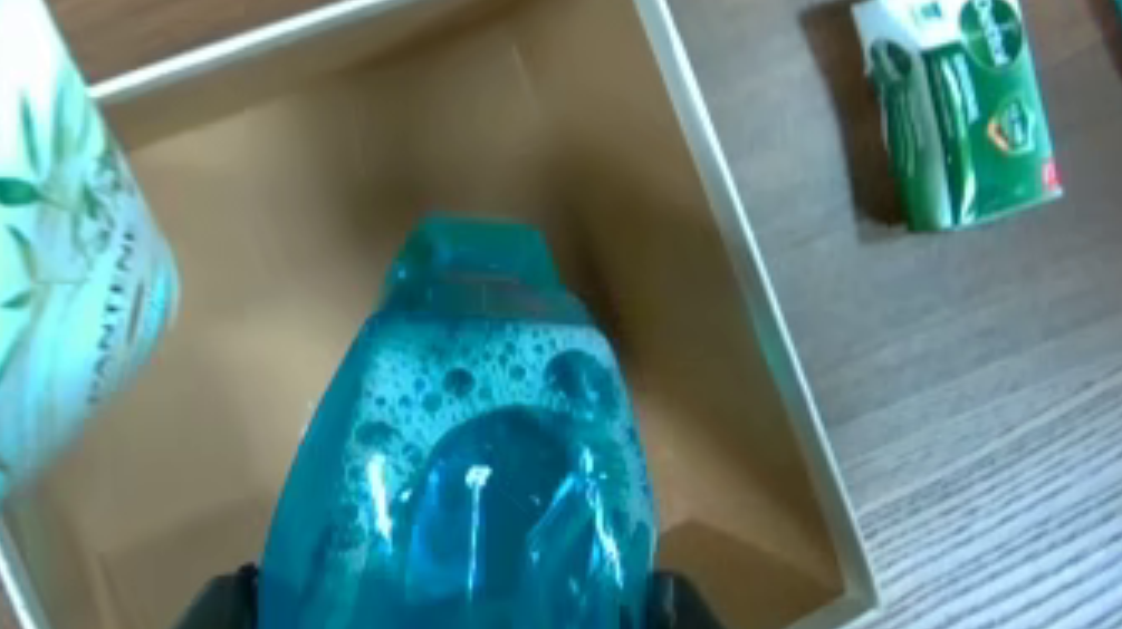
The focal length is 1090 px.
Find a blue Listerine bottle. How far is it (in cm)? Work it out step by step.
Location: (453, 573)
Opposite edges: (272, 530), (654, 530)
Apparent span = 654 - 272 = 382 px
True span ~ 3.2 cm
Distance from the camera = focal length * true span / apparent span = 1090 * 3.2 / 382 = 9.1 cm
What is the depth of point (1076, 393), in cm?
40.9
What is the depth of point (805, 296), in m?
0.382
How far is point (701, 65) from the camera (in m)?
0.375
